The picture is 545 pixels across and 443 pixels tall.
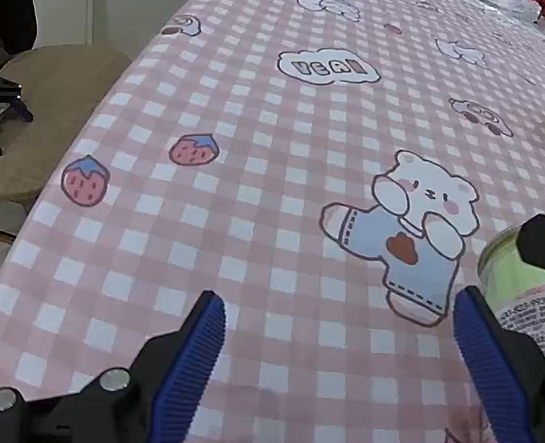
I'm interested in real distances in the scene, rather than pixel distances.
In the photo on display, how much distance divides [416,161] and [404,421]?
0.596 ft

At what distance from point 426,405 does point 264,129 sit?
18.8cm

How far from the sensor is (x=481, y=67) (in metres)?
0.443

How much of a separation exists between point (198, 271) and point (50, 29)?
52.32 inches

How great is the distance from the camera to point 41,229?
18.0cm

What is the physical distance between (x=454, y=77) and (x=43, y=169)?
1.963ft

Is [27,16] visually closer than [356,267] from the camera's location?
No

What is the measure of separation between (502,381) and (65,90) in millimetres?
839

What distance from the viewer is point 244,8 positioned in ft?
1.259

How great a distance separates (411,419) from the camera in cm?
16.0

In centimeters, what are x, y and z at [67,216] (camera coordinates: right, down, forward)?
(-10.2, -0.1, 18.9)

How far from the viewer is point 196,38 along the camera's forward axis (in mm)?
320

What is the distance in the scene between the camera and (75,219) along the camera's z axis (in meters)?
0.189

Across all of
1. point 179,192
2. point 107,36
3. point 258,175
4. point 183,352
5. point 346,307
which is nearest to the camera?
point 183,352

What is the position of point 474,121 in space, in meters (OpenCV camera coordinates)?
(0.184, -0.091, 0.342)

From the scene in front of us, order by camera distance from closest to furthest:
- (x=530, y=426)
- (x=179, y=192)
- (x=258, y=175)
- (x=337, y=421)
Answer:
(x=530, y=426) < (x=337, y=421) < (x=179, y=192) < (x=258, y=175)

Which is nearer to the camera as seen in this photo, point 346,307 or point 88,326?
point 88,326

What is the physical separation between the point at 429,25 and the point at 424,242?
0.400 metres

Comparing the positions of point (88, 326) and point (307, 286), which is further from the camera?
point (307, 286)

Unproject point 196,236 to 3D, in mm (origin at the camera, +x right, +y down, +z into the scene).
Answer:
(-37, 8, 200)

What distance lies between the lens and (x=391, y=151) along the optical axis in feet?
0.915

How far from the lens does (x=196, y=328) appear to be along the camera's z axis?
101 mm

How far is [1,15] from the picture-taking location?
692 millimetres
